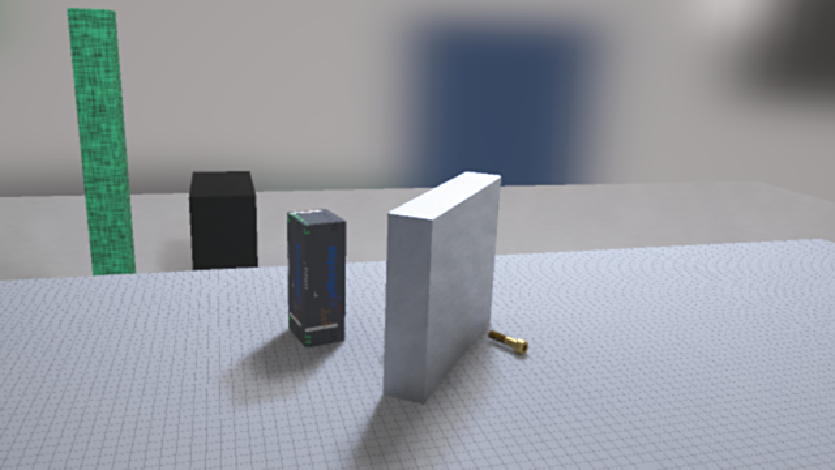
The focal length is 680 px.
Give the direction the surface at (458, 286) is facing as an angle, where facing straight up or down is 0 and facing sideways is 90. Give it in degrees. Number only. 90
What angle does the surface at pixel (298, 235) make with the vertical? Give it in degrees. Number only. 0
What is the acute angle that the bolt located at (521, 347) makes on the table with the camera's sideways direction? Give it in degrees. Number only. 46
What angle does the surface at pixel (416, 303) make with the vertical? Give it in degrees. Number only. 0
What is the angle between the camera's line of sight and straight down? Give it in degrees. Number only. 74
